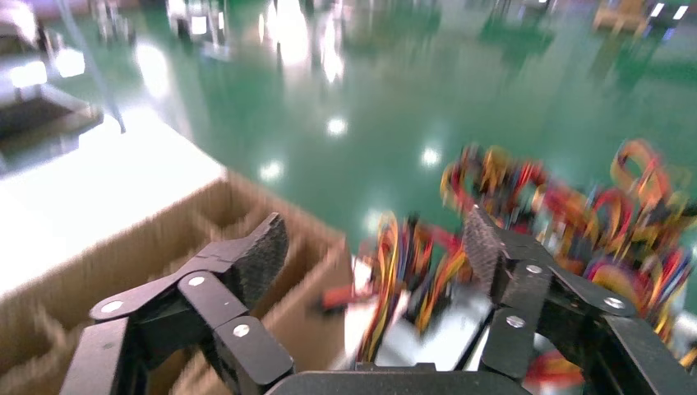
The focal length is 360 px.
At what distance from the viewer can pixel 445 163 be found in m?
2.226

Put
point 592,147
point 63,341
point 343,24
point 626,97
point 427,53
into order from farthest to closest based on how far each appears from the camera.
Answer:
point 343,24, point 427,53, point 626,97, point 592,147, point 63,341

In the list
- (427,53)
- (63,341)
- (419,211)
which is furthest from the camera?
(427,53)

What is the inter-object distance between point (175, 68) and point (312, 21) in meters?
1.806

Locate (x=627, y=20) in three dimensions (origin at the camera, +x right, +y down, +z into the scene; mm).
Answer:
(2916, -1902, 3748)

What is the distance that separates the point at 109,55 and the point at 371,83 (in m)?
2.832

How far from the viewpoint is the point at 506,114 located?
2661mm

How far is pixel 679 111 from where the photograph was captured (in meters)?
2.626

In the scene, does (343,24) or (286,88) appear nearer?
(286,88)

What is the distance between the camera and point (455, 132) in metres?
2.489

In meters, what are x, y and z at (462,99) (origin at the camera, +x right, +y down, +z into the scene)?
(0.883, -0.805, 2.844)

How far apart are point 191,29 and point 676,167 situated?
447.2 centimetres

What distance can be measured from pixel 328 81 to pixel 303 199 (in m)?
1.523

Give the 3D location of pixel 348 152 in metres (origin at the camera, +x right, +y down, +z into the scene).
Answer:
(-0.015, -0.313, 2.316)

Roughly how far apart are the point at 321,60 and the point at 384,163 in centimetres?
174.9

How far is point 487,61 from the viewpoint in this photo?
3.412 m

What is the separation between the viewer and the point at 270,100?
2.872 meters

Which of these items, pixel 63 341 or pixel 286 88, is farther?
pixel 286 88

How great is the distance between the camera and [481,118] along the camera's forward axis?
103.93 inches

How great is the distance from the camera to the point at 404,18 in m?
4.443

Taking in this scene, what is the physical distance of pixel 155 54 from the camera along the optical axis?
3.724 metres

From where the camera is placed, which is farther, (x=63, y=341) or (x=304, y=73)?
(x=304, y=73)

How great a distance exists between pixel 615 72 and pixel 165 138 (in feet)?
12.085
